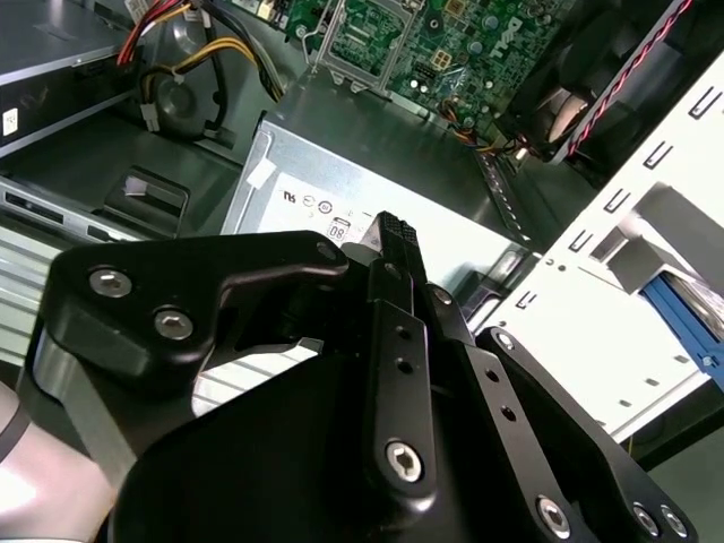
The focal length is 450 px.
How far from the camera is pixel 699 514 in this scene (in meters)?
1.68

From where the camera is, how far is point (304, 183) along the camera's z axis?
20.5cm

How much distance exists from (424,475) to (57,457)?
0.45m

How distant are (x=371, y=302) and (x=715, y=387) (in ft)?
6.58

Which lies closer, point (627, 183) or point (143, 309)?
point (143, 309)

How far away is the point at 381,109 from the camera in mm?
293

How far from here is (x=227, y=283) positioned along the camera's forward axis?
87 millimetres

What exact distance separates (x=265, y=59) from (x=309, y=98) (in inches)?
3.24

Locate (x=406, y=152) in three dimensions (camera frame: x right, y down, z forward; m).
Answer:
(0.026, -0.065, 0.247)

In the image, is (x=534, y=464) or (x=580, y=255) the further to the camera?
(x=580, y=255)

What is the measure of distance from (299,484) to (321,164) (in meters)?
0.16

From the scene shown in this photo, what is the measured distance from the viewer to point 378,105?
296 mm

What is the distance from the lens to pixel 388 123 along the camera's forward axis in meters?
0.27

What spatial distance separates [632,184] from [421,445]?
0.16 metres

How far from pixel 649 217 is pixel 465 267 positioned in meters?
0.23

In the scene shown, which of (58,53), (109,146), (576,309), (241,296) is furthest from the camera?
(576,309)

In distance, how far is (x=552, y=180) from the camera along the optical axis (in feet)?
0.84

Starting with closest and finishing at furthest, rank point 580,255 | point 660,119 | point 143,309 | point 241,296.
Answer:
point 143,309, point 241,296, point 660,119, point 580,255

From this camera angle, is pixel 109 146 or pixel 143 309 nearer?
pixel 143 309

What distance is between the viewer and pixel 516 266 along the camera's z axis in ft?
0.72

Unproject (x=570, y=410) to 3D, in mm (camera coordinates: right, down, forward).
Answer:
(46, 31, 97)

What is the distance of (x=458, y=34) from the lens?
289 millimetres

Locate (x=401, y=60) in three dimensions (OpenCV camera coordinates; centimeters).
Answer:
(2.7, -14.0, 29.9)
